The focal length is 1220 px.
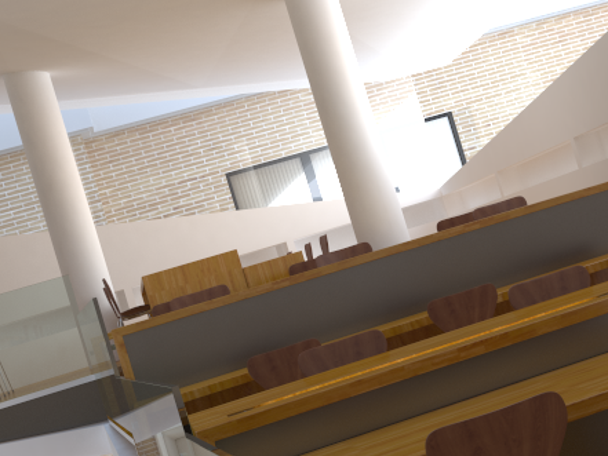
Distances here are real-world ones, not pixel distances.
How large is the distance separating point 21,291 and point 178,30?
297 cm

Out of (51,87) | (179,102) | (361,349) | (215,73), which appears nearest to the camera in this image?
(361,349)

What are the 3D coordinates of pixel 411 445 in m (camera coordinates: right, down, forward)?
(0.31, 0.63, 3.51)

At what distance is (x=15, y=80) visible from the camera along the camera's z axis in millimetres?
11938

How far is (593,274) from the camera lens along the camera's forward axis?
7124 mm

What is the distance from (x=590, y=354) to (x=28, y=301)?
5.87 m

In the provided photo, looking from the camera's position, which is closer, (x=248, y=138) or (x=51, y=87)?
(x=51, y=87)

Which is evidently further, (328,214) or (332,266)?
(328,214)

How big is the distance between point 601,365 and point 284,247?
10.4 meters

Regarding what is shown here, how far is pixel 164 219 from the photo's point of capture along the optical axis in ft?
45.5

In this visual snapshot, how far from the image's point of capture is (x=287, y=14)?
10.9 m

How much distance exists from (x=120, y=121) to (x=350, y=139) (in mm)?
4921

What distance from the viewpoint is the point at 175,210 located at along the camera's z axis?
14.1m

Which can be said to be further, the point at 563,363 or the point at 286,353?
the point at 286,353

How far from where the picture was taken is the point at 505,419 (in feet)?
10.1

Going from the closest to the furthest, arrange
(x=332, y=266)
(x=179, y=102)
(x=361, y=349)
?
(x=361, y=349) < (x=332, y=266) < (x=179, y=102)

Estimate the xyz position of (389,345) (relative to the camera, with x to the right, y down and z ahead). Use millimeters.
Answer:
(487, 666, 6928)

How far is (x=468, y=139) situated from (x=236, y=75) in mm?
2639

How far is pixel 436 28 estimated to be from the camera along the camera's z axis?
492 inches

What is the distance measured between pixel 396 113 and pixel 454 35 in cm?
214

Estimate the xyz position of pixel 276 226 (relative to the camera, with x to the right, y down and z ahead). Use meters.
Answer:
(-0.31, -0.02, 14.02)

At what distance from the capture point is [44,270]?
44.8ft

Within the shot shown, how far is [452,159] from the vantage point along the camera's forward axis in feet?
45.5
